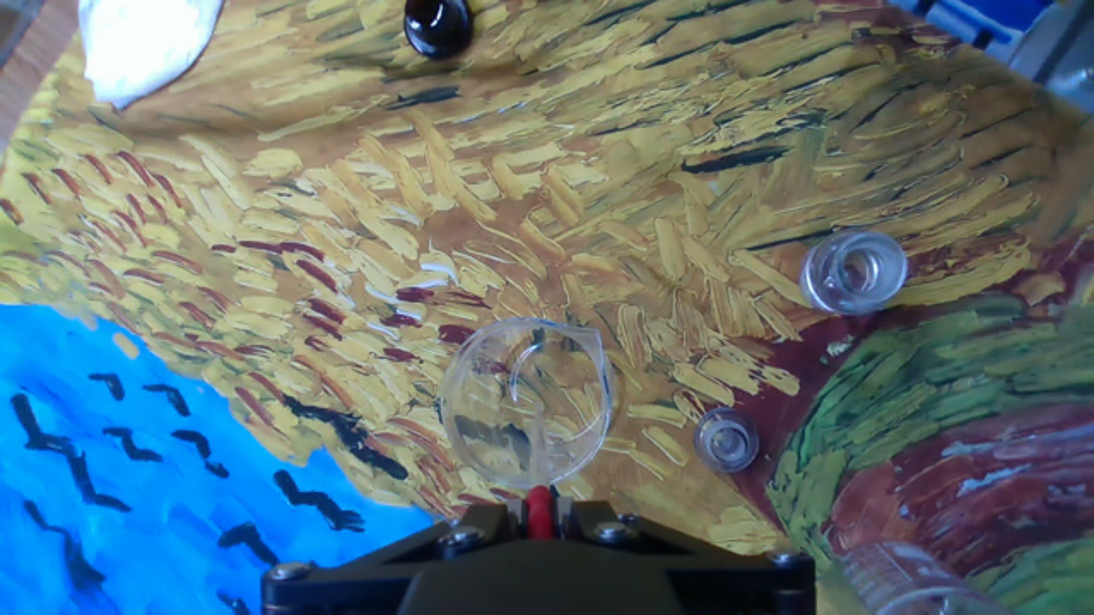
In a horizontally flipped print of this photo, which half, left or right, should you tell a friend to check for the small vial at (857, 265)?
Left
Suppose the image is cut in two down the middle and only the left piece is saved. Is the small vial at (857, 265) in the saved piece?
No
